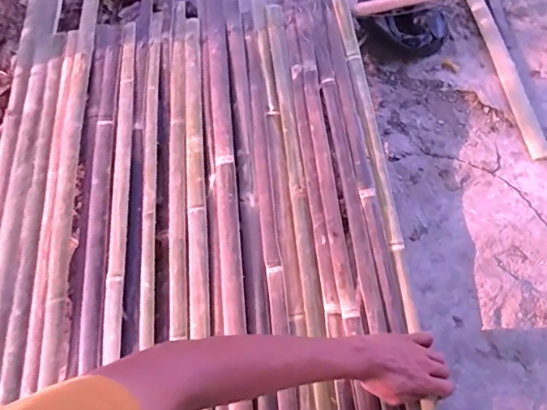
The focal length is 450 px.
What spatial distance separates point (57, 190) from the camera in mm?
851

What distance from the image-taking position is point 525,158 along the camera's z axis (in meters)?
0.812

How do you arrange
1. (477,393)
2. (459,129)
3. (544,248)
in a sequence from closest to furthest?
(477,393) → (544,248) → (459,129)

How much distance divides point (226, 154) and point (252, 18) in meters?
0.336

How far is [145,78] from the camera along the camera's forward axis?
94.0 cm

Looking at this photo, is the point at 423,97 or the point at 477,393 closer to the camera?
the point at 477,393

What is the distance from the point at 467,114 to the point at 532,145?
14.0 centimetres

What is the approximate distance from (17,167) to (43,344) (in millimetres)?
336

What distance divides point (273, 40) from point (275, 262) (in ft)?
1.549

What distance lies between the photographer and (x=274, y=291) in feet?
2.364

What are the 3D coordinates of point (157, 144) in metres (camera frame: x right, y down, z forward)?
(-0.208, -0.112, 0.870)

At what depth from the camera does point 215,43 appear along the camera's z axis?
0.954 m

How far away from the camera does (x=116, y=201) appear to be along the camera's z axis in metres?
0.825

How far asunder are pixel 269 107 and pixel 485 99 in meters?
0.447

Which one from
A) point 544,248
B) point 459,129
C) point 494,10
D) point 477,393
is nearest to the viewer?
point 477,393

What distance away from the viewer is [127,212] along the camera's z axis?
0.814 m

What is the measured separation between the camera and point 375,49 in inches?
38.54

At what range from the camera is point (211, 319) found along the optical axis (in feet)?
2.346

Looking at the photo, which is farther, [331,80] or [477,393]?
[331,80]

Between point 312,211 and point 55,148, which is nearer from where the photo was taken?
point 312,211

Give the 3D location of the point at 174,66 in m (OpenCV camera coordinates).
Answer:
(-0.192, -0.278, 0.941)

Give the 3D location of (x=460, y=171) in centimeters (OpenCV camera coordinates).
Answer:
(35.4, -6.4, 80.9)

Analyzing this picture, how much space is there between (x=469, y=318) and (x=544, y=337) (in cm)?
12.0
